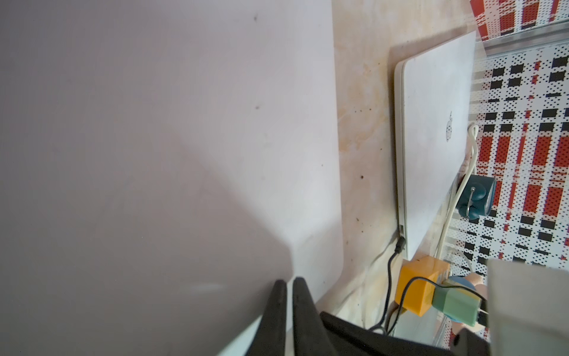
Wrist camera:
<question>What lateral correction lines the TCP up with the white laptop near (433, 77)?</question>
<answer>From here, 152 millimetres to the right.</answer>
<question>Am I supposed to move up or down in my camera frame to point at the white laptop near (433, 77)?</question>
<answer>Looks like up.</answer>
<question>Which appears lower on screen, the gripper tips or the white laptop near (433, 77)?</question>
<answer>In the picture, the gripper tips appear lower than the white laptop near (433, 77).</answer>
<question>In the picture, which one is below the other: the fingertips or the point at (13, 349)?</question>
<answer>In the picture, the point at (13, 349) is below the fingertips.</answer>
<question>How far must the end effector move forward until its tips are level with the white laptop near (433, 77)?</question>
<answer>Roughly 164 millimetres.</answer>
